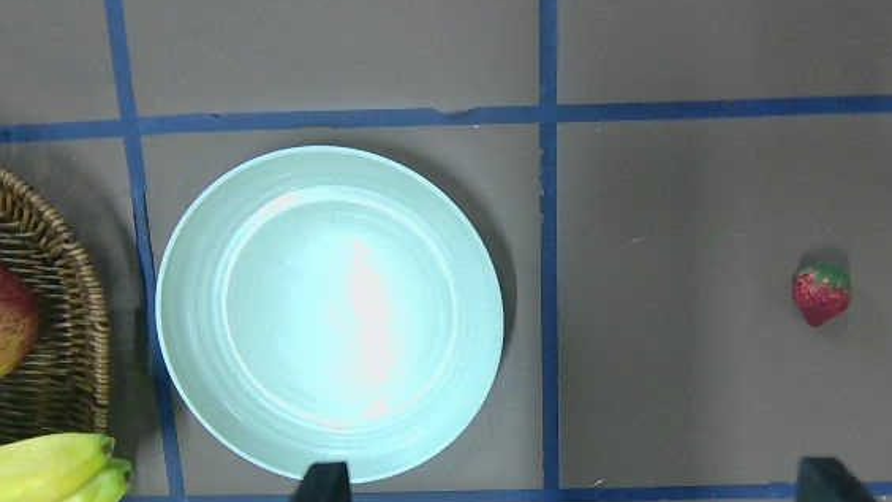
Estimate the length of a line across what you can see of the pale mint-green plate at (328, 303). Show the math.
Physical span ≈ 19.5 cm
Edges: (157, 300), (501, 326)
Span in pixels = sqrt((501 - 157)^2 + (326 - 300)^2) = 345 px
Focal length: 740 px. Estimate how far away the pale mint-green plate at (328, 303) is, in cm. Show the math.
Depth = focal length * physical span / span in pixels = 740 * 19.5 / 345 = 41.8 cm
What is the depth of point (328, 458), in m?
0.45
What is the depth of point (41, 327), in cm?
43.7
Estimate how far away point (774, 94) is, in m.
0.41
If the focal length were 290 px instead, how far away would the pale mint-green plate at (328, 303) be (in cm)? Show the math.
Depth = focal length * physical span / span in pixels = 290 * 19.5 / 345 = 16.4 cm
